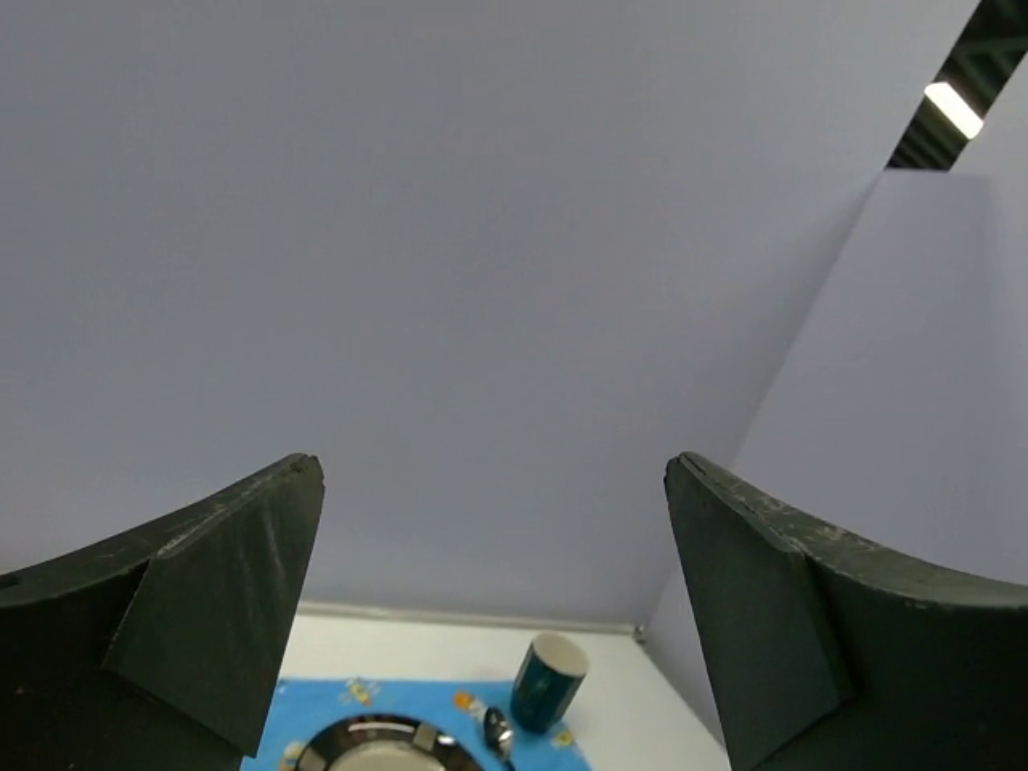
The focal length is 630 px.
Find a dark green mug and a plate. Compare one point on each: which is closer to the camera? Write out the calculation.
Dark green mug: at (554, 665), depth ≈ 80.3 cm
Plate: at (365, 742), depth ≈ 69.1 cm
Depths: 69.1 < 80.3
Answer: plate
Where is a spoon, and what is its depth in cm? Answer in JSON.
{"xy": [498, 731], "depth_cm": 79.3}
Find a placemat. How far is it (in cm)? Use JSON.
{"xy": [305, 705], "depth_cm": 71.9}
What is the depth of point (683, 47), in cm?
78.4
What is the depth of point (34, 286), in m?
0.618
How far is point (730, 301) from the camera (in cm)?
97.6
